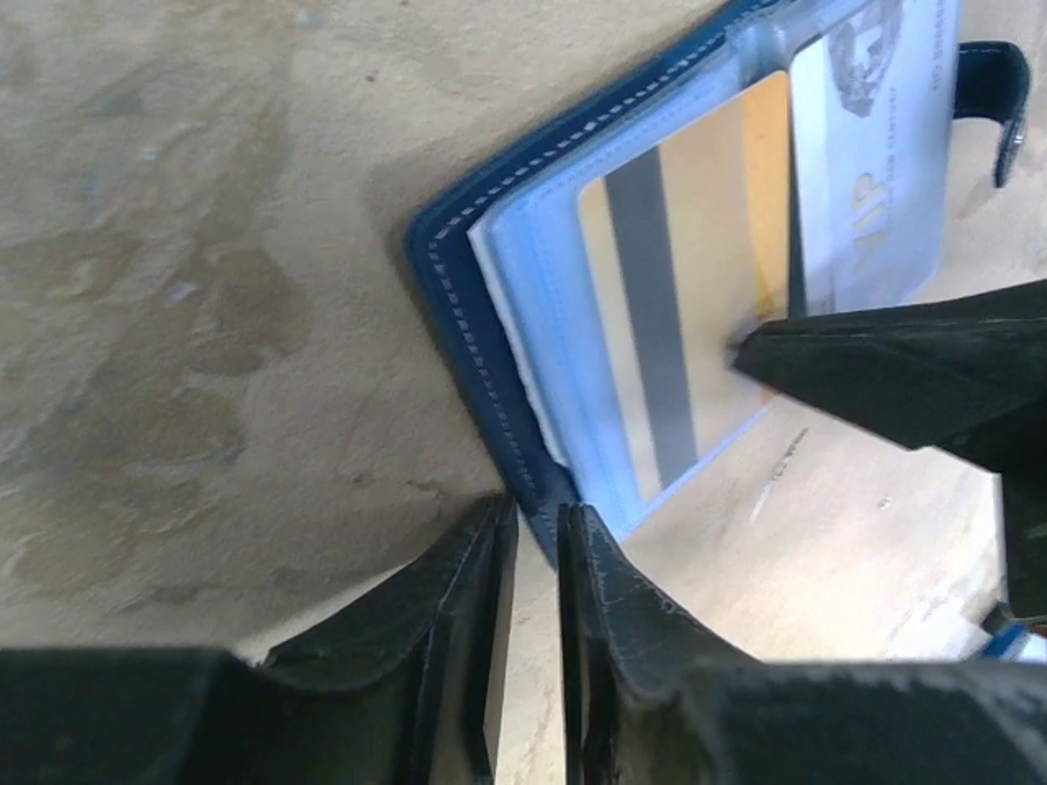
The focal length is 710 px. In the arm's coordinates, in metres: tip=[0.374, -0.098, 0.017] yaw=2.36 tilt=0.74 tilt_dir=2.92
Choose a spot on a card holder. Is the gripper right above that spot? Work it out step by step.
Card holder: at (501, 306)
Where the gripper would land: (528, 509)
Offset right in the image ≈ -0.009 m
Offset up in the image ≈ 0.049 m
Image right, in the arm's axes = (cos(yaw), sin(yaw)) = (cos(2.36), sin(2.36)) = (-0.710, 0.704)
Image up, in the arm's axes = (-sin(yaw), cos(yaw)) = (-0.704, -0.710)
Move = offset right · image right + offset up · image up = -0.009 · (-0.710, 0.704) + 0.049 · (-0.704, -0.710) = (-0.028, -0.041) m
New position = tip + move = (0.374, -0.098) + (-0.028, -0.041) = (0.346, -0.139) m
Length of the move = √((-0.028)² + (-0.041)²) = 0.050 m
Lined up (within 0.02 m)? 0.050 ≥ 0.02, so no
